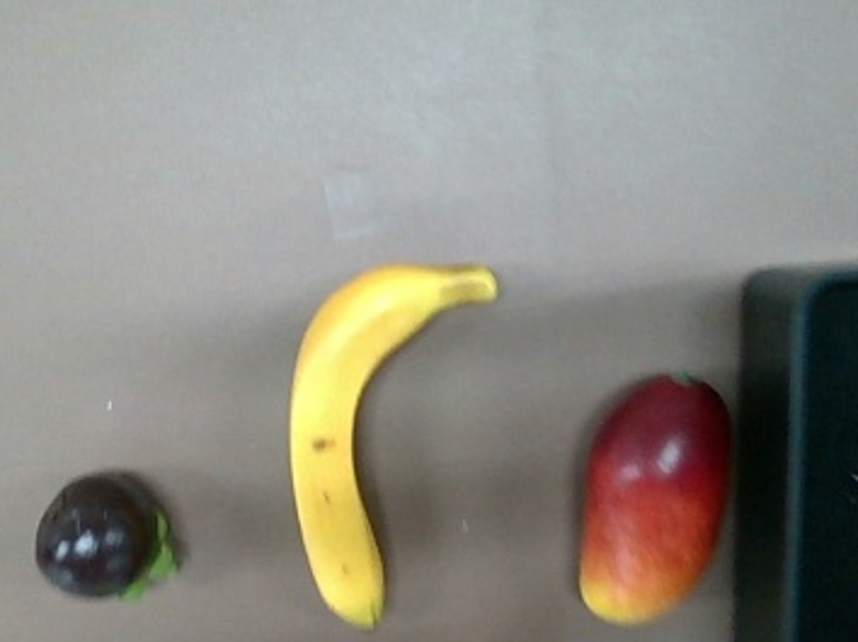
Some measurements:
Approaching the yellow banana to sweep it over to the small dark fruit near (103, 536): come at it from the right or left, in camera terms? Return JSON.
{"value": "right"}
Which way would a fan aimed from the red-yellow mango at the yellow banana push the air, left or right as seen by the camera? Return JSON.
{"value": "left"}
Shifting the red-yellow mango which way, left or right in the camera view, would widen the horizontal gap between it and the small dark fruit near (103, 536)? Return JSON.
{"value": "right"}
